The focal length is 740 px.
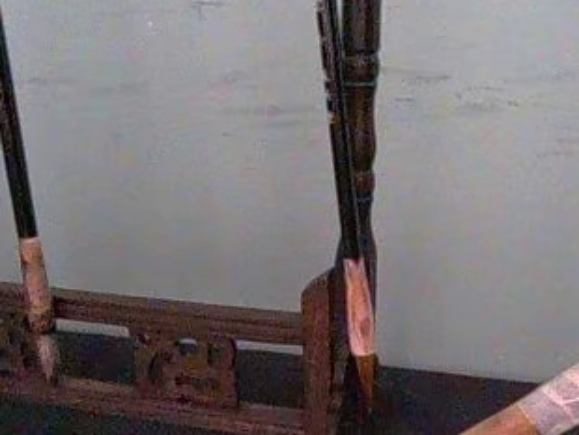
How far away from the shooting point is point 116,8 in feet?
1.50

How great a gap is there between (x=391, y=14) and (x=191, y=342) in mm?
209

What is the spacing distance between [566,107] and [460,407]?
0.18m

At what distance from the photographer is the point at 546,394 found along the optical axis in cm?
19.2

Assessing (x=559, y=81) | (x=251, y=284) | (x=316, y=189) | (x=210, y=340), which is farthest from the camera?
(x=251, y=284)

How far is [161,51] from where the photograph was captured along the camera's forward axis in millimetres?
456

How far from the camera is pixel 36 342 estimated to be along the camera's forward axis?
323 millimetres

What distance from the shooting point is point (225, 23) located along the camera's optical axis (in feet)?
1.44

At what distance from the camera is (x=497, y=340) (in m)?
0.44

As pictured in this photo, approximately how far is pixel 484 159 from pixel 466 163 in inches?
0.42

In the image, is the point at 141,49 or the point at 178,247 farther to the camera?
the point at 178,247

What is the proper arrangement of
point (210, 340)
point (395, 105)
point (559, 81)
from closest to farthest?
point (210, 340) → point (559, 81) → point (395, 105)

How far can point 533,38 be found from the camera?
38.5 cm

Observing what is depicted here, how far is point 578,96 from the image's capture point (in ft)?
1.27

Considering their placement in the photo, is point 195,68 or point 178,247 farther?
point 178,247

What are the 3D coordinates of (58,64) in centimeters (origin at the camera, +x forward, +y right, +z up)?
(48.2, -14.2, 9.4)

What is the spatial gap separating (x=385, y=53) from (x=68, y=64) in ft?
0.66

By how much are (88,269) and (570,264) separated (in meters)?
0.32

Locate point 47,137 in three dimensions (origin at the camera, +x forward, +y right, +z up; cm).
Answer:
(50.2, -15.7, 5.1)

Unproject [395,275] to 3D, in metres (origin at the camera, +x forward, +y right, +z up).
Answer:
(0.450, 0.065, -0.036)

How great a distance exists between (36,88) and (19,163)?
20.6 centimetres

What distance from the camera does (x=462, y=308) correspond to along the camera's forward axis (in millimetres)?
442

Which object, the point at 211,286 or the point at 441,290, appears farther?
the point at 211,286
